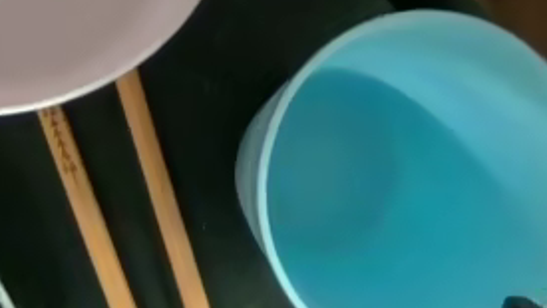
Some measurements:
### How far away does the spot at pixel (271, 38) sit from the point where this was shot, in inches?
It's about 8.5 inches away.

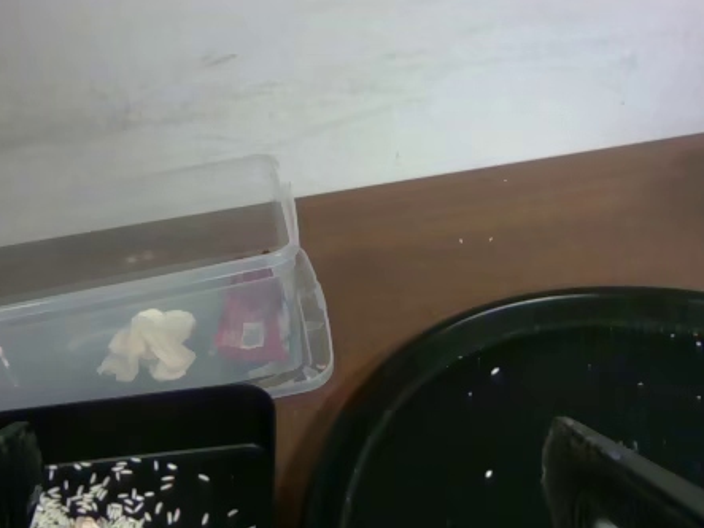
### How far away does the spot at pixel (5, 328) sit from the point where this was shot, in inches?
It's about 10.7 inches away.

